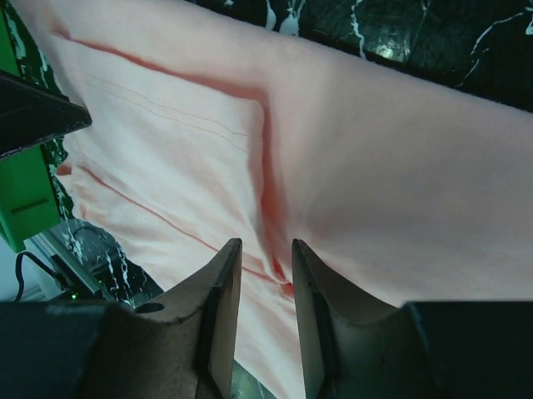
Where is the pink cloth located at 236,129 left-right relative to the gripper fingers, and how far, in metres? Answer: left 0.013
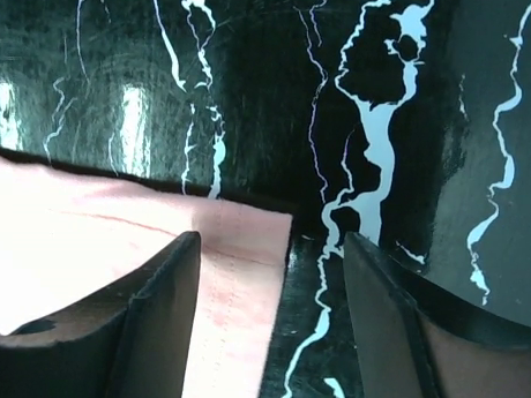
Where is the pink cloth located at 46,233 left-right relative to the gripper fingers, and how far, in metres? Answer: left 0.087
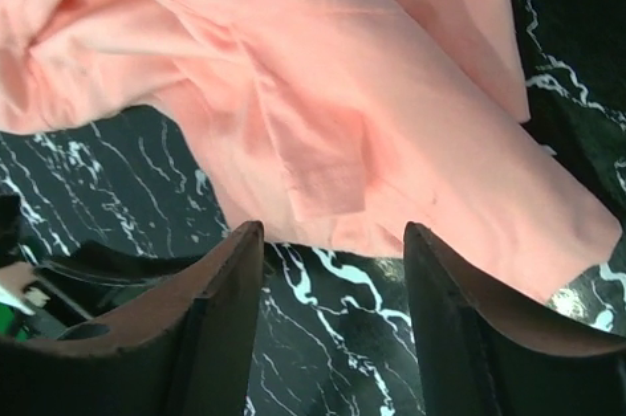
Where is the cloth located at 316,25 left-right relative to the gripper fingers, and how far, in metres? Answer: left 0.007
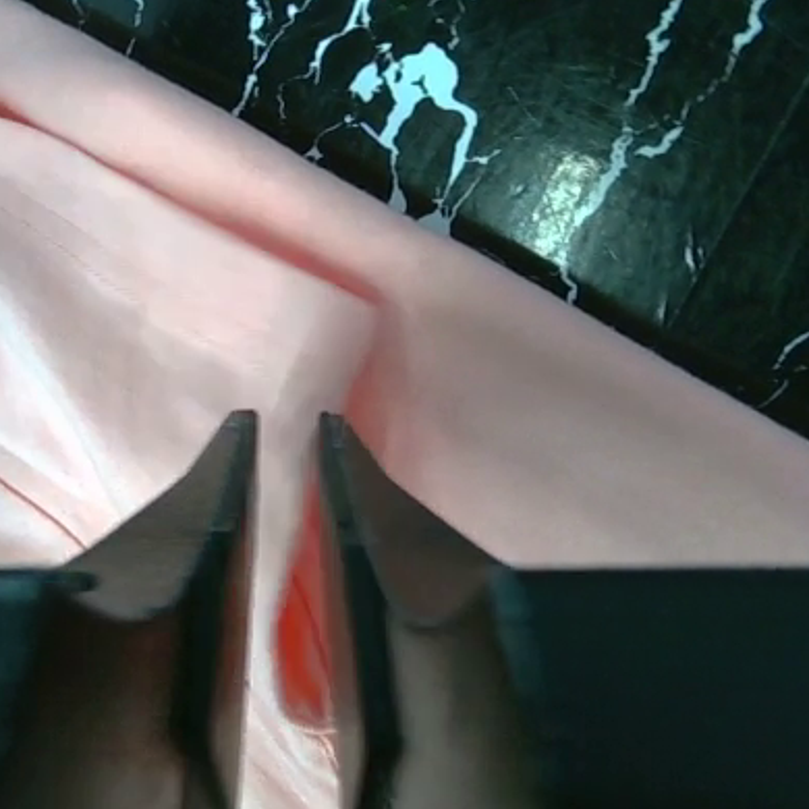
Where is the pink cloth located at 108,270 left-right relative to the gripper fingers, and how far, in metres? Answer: left 0.044
